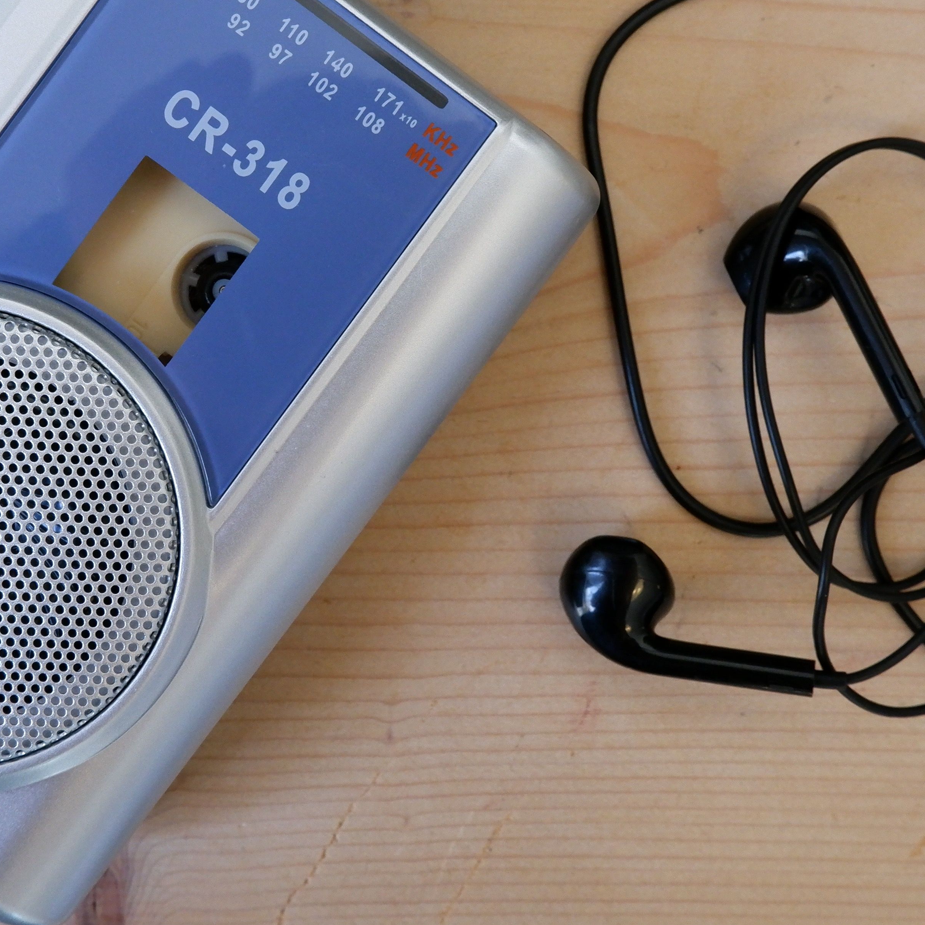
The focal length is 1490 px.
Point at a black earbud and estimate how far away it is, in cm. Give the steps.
Location: (638, 605)
Edge pixels: (565, 568), (810, 694)
Size in pixels = √((810 − 565)² + (694 − 568)²) = 276 px
Physical size ≈ 3.9 cm
Distance from the camera = focal length × physical size ÷ size in pixels = 1490 × 3.9 ÷ 276 = 21.1 cm
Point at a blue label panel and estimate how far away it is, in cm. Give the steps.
Location: (235, 144)
Edge pixels: (33, 93), (418, 227)
Size in pixels = √((418 − 33)² + (227 − 93)²) = 408 px
Physical size ≈ 5.1 cm
Distance from the camera = focal length × physical size ÷ size in pixels = 1490 × 5.1 ÷ 408 = 18.6 cm
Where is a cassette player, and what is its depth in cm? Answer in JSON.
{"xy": [56, 369], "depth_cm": 17.3}
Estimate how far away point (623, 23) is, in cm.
22.2
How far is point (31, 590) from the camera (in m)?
0.171
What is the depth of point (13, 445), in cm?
17.1
